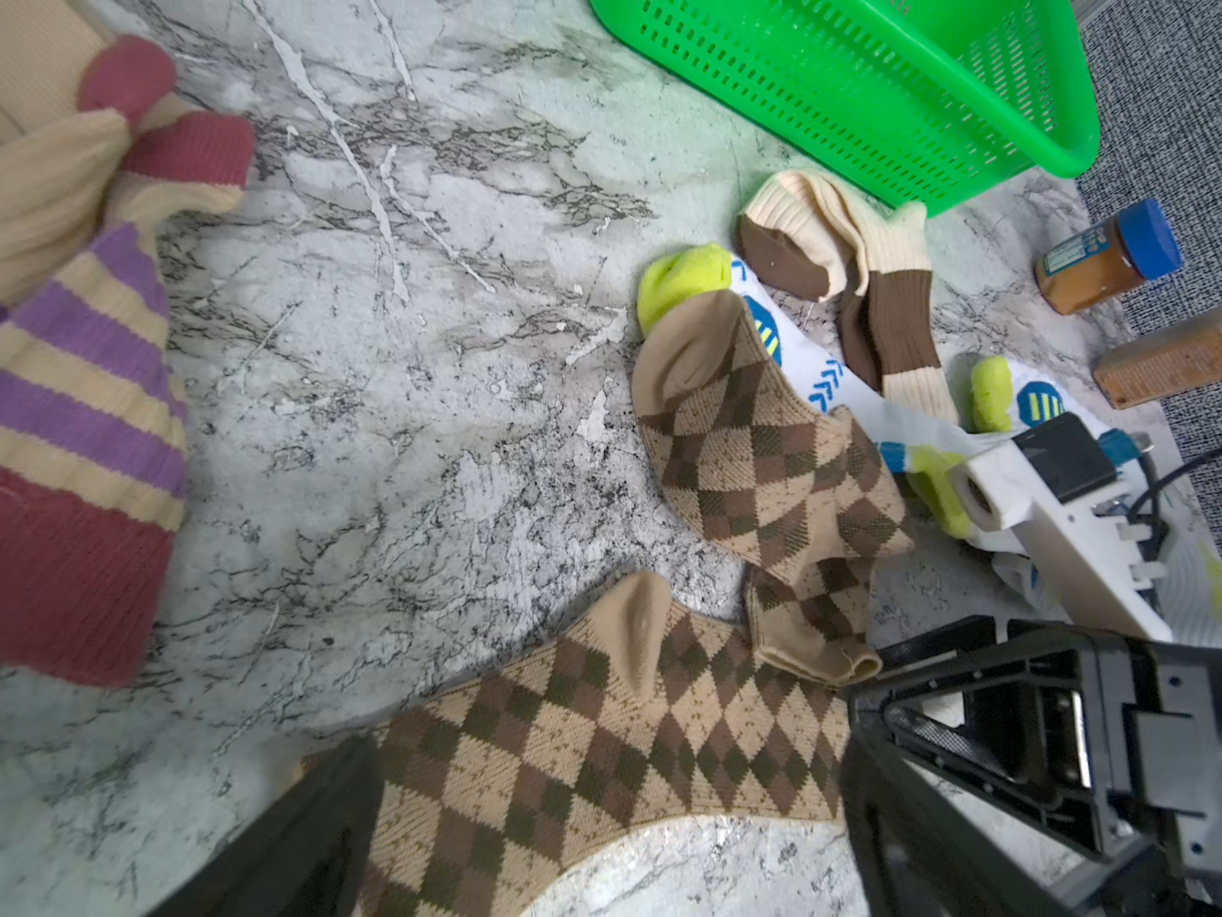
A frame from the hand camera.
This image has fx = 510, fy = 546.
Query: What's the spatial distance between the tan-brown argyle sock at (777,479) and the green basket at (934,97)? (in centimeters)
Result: 25.7 cm.
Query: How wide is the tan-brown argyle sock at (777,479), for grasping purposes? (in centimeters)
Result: 7.0 cm.
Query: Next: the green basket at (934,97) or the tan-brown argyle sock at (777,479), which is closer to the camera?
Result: The tan-brown argyle sock.
